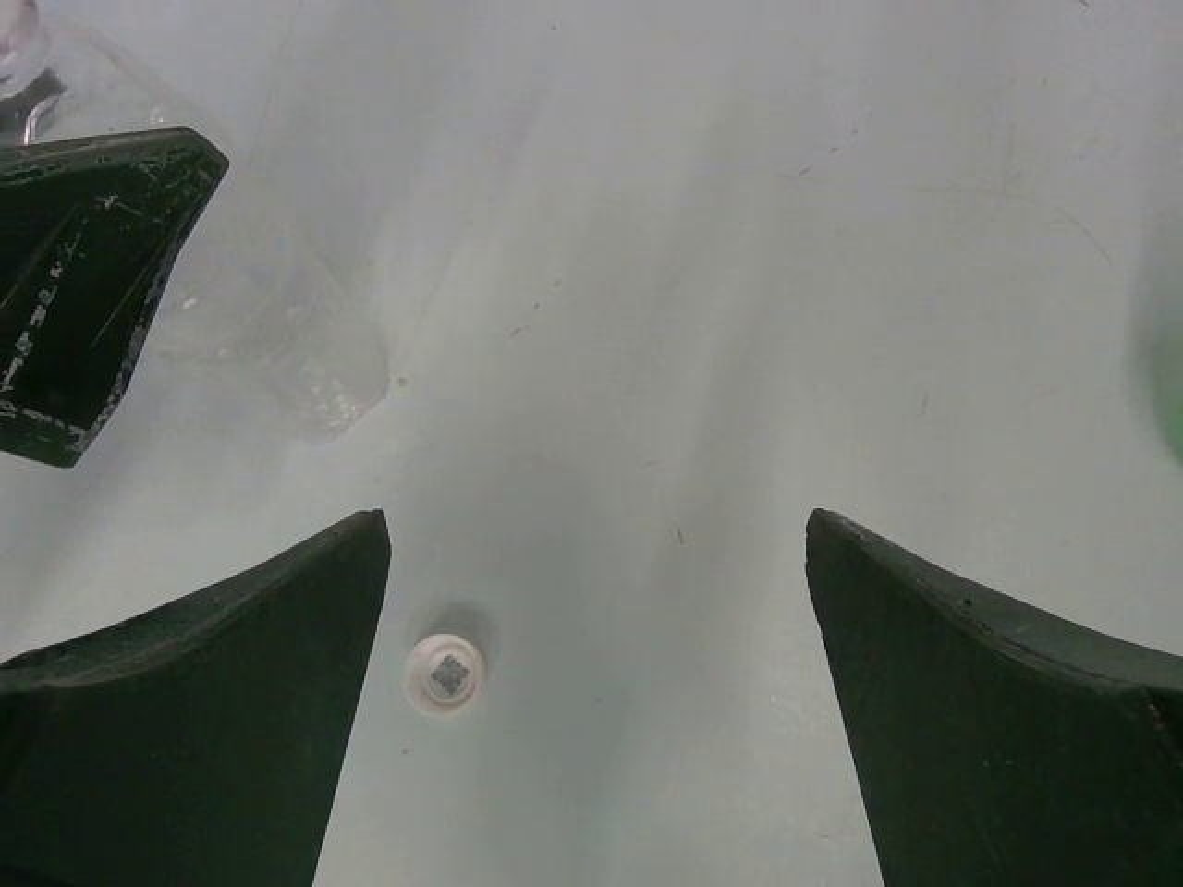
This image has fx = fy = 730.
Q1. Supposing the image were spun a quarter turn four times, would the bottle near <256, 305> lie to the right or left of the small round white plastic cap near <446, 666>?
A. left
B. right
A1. A

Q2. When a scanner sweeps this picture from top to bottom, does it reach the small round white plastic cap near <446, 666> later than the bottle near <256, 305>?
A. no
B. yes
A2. B

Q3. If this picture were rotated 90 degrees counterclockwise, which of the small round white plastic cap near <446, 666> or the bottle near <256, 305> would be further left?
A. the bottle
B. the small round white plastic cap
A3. A

